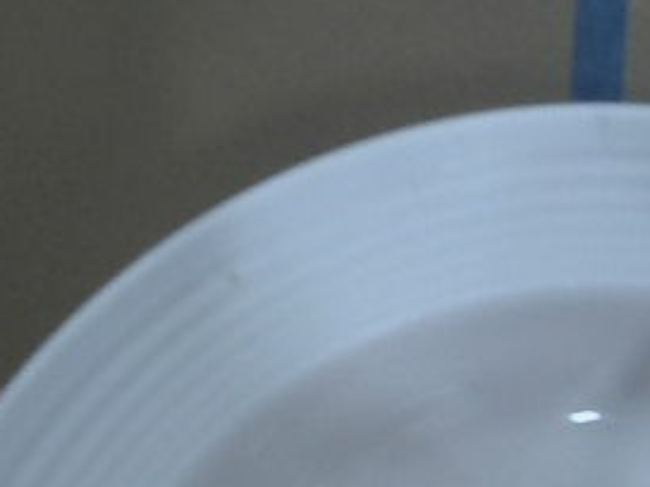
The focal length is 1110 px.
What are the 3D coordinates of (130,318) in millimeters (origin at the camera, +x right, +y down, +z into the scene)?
(-31, 12, 180)

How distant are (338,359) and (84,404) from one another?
0.134 ft

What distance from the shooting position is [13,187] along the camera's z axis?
0.21 meters

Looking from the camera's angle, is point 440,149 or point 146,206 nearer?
point 440,149

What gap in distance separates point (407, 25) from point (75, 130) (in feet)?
0.22

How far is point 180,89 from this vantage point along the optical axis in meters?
0.22

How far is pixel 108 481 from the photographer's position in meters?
0.18

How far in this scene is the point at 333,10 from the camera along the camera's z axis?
8.56 inches

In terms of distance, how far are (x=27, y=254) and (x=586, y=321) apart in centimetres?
10.3

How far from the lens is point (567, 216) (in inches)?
6.99

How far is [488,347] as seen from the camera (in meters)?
0.18

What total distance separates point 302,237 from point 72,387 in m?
0.04

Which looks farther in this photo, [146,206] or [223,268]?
[146,206]

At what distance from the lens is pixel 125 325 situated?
0.591 ft

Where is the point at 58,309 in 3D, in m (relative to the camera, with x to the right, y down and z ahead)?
(-0.049, 0.012, 0.210)

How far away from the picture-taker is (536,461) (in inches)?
7.56

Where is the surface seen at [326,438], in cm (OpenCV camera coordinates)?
(0.0, 3.3, 18.7)

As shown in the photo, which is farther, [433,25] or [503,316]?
[433,25]

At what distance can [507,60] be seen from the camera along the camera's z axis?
0.21m

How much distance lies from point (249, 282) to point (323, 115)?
0.155 ft

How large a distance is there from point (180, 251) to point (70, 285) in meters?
0.04
